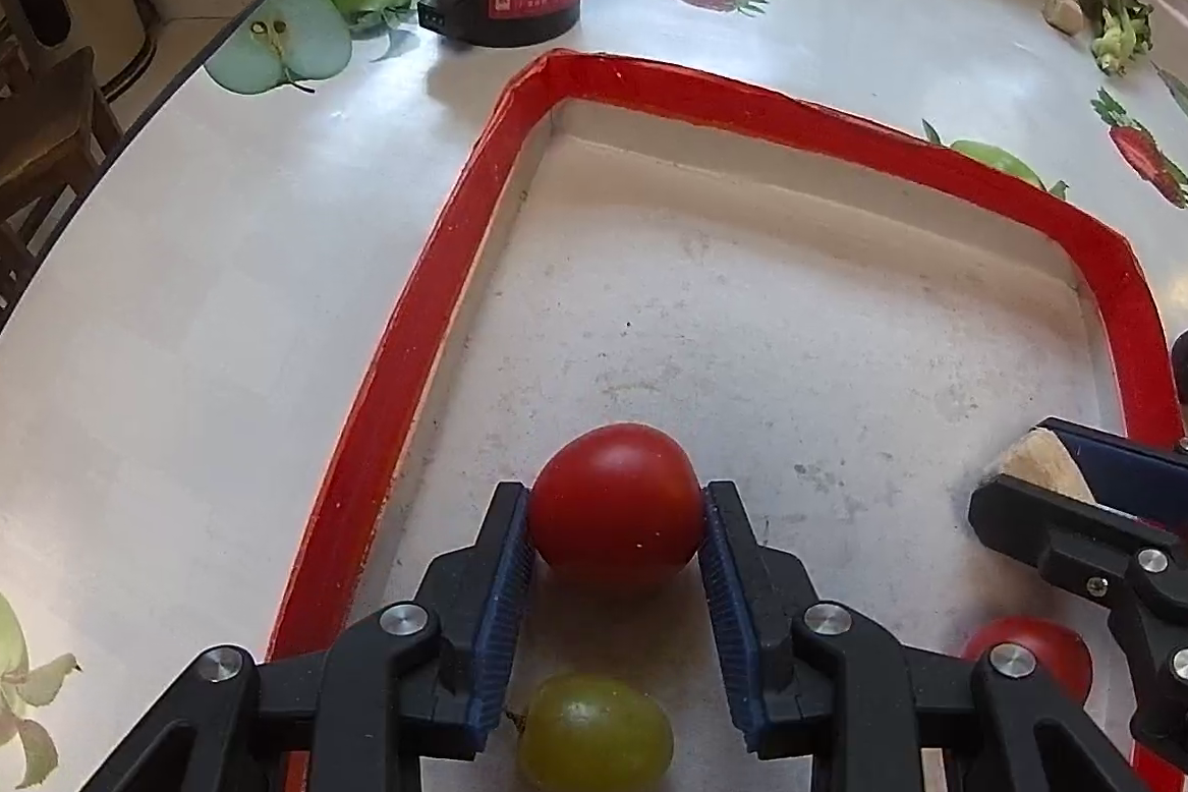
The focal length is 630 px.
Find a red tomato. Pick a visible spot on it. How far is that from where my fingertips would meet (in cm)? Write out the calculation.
Where the fingertips would meet: pixel (611, 502), depth ≈ 13.1 cm
Red tomato: pixel (613, 514), depth ≈ 10.6 cm
Forward = object depth - fingertip depth = 10.6 - 13.1 = -2.5 cm
Right of the fingertips ≈ 0.0 cm
Down from the fingertips ≈ -0.4 cm
Distance = √(forward² + right² + down²) = √((-2.5)² + 0.0² + (-0.4)²) = 2.5 cm
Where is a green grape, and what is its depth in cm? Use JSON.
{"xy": [596, 739], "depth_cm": 8.9}
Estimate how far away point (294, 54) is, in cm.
18.4
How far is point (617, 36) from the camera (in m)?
0.22
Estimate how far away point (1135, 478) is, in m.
0.11
